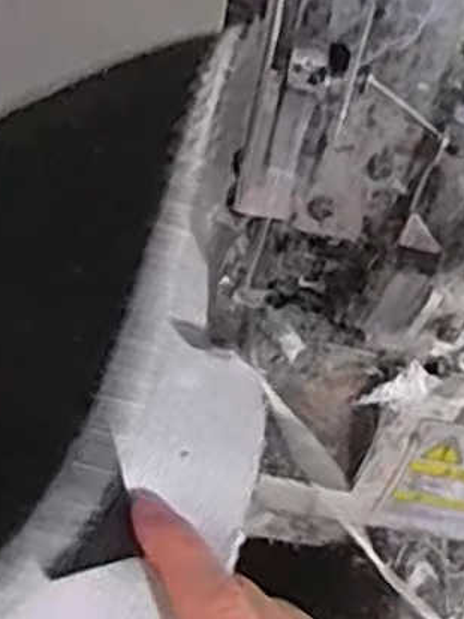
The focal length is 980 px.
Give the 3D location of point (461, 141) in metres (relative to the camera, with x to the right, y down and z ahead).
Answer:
(0.057, -0.041, 0.260)

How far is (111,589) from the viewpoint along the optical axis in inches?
11.45

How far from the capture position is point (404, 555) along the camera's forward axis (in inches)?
16.23

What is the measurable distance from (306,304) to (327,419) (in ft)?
0.16

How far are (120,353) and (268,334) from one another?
12.2 centimetres

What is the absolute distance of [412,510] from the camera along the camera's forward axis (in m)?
0.38

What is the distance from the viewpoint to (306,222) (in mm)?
294

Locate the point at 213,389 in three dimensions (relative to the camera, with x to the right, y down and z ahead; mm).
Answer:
(-6, 26, 320)

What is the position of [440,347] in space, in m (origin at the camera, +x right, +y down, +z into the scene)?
(0.070, 0.014, 0.340)

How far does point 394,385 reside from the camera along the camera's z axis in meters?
0.33

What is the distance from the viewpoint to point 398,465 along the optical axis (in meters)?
0.36

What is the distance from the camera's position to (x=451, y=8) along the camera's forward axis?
25.3cm

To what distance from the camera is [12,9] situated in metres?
0.40

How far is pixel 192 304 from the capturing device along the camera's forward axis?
337 millimetres
